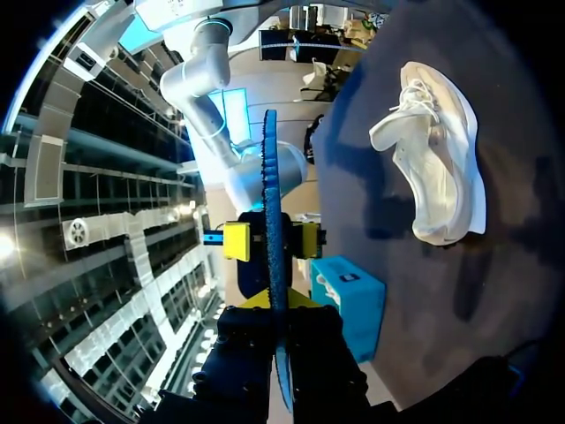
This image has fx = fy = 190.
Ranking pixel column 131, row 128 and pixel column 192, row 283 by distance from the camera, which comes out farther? pixel column 192, row 283
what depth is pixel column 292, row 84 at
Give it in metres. 2.01
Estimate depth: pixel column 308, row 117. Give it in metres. 2.13
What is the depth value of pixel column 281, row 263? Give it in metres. 0.08
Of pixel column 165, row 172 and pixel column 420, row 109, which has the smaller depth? pixel column 420, row 109
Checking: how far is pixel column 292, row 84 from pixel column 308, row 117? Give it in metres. 0.52
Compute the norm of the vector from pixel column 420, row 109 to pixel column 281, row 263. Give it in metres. 0.23
